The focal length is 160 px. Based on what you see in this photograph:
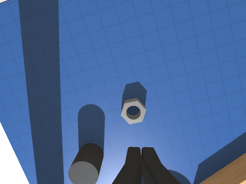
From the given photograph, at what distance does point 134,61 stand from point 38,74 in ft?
0.476

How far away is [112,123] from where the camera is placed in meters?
0.244

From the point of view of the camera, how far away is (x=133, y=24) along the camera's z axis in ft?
0.698

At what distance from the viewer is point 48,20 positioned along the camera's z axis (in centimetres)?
21.5

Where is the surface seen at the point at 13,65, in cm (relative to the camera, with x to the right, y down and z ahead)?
(-16.4, -4.0, 23.0)

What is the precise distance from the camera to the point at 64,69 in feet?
0.751

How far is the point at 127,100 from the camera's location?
9.11 inches

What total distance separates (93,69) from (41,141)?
148mm

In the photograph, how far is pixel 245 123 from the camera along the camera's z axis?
23.7 cm

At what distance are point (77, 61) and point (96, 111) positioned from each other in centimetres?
8.1

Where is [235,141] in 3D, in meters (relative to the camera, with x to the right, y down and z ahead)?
(0.173, 0.076, 0.243)

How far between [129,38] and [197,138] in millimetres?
183

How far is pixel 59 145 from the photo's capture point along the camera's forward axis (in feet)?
0.836

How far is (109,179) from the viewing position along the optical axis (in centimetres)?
26.5

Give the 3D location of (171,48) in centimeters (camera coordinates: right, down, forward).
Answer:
(6.8, -6.1, 21.8)

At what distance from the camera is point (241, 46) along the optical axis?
214 mm

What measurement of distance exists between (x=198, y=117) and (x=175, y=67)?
0.277ft

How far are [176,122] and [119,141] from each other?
0.305ft
